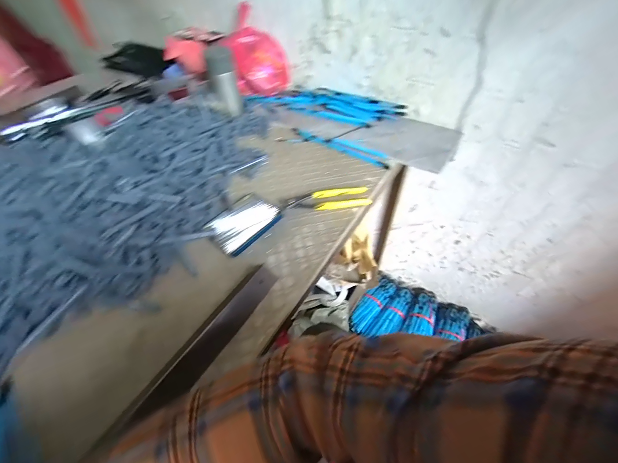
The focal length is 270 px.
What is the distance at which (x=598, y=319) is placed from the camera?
80.8 centimetres

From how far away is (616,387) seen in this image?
4.45 inches

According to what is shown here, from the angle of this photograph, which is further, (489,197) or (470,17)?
(489,197)

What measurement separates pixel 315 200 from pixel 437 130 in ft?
1.277

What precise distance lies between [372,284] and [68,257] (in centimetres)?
86.5

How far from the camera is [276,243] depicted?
47.4 centimetres

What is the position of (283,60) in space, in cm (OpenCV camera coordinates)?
(-7.7, -52.3, 82.0)

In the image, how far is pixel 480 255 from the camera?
2.926ft

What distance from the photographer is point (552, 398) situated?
0.123 m

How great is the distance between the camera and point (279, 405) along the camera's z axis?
0.197 meters

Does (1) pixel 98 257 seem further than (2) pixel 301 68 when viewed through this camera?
No

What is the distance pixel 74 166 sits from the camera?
0.493 metres

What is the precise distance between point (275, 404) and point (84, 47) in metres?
1.955

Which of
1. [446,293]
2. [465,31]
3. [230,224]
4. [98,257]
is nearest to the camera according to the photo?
[98,257]

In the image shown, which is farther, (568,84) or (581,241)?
(581,241)

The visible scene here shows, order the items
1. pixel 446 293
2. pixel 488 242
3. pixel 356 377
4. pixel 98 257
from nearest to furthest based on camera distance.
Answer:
pixel 356 377
pixel 98 257
pixel 488 242
pixel 446 293

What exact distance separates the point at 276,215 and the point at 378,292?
76.9cm

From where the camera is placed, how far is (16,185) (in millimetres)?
443

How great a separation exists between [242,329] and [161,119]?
530mm

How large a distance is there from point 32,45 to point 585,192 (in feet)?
6.027

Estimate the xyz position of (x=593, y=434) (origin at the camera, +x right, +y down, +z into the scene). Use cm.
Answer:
(11.4, 8.1, 10.7)

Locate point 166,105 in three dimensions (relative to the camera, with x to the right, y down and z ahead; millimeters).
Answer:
(-345, -306, 653)

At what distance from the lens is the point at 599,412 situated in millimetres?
110
